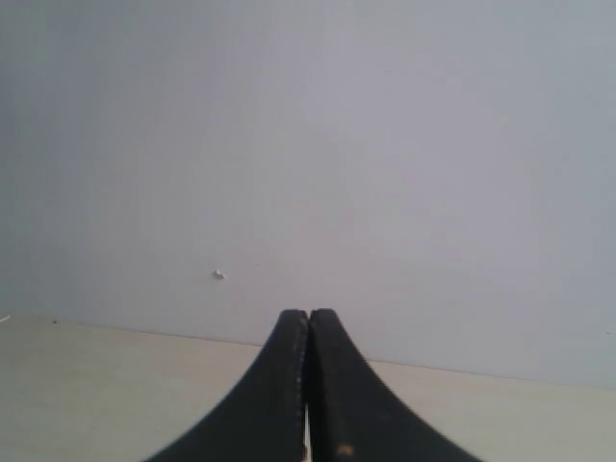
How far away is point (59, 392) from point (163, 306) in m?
0.201

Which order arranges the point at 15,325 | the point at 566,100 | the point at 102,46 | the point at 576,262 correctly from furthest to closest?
the point at 15,325
the point at 102,46
the point at 576,262
the point at 566,100

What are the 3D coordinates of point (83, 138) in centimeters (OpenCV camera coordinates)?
(-36.1, -12.0, 77.3)

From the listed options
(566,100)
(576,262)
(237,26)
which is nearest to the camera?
(566,100)

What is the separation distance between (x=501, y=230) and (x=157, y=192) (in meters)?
0.512

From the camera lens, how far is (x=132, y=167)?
76.0cm

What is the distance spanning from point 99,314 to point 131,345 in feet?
0.409

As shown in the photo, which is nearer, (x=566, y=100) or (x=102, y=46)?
(x=566, y=100)

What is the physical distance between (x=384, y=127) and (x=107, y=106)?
0.432 meters

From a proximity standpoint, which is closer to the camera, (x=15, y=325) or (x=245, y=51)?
(x=245, y=51)

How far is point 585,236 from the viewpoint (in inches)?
22.22

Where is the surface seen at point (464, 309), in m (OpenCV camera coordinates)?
(0.213, 0.131, 0.644)

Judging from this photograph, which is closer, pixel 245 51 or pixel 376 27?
pixel 376 27

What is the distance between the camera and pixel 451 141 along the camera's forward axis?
581mm

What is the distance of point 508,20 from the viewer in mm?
520

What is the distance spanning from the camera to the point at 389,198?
2.070ft

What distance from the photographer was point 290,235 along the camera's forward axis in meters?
0.700

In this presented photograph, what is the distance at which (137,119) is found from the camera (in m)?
0.728

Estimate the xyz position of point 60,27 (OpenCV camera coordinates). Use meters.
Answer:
(-0.371, -0.279, 0.721)

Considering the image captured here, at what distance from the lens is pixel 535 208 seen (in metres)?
0.573

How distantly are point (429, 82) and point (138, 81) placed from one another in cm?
42.0

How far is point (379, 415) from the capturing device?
7.3 cm

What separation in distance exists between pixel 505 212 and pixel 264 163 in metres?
0.326
